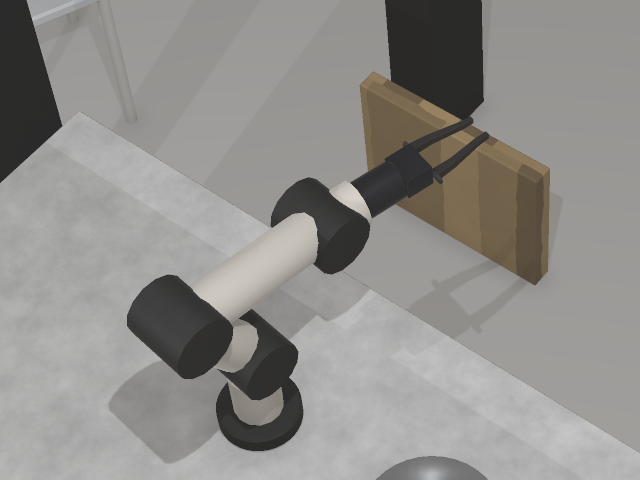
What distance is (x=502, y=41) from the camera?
4797 mm

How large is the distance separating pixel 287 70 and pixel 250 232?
4.738 ft

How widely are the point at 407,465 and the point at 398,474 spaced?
0.067 feet

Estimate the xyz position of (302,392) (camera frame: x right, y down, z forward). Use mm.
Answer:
(-28, 248, 3204)

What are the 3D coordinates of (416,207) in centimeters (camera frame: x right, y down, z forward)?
(21.8, -7.4, 446.3)

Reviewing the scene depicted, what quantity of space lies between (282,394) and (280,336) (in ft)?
0.589

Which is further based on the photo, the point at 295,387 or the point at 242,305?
the point at 295,387

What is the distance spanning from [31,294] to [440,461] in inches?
30.71

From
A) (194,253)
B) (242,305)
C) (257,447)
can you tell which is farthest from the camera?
(194,253)

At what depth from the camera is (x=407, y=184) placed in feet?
10.091

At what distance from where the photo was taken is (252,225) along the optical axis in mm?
3418

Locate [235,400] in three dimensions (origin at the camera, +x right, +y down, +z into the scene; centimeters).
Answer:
(-13.3, 25.2, 309.7)

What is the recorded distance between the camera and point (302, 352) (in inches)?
128.00

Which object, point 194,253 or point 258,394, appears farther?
point 194,253

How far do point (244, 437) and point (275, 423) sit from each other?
2.14 inches

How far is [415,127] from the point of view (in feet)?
13.869

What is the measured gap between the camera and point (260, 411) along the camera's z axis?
10.173 feet

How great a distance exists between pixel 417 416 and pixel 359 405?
3.79 inches

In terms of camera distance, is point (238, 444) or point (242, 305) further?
point (238, 444)

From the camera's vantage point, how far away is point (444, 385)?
10.468ft

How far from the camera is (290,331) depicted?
3278 mm

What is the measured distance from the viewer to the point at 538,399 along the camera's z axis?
316.0cm

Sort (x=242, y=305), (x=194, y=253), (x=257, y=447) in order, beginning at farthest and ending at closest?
(x=194, y=253) > (x=257, y=447) > (x=242, y=305)
